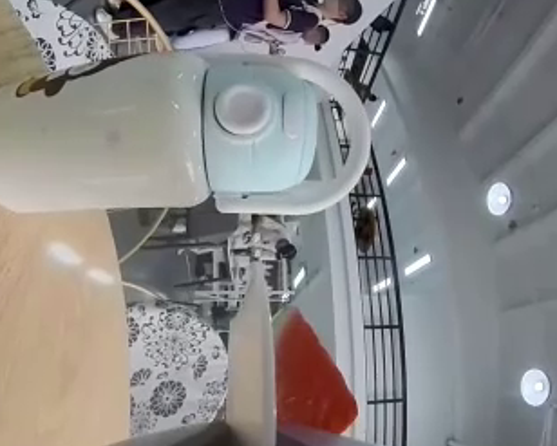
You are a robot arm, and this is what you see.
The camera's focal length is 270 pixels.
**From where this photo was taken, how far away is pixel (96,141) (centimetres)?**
10.5 cm

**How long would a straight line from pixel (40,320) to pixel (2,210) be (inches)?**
3.2 in

